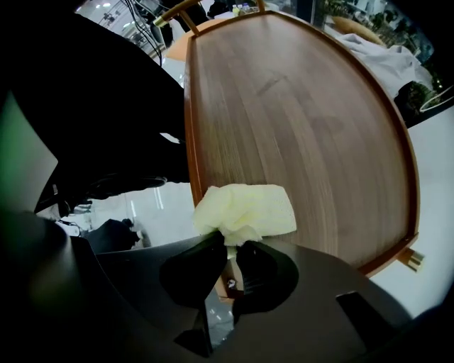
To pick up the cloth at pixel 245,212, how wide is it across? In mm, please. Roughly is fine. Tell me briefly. 44 mm wide.
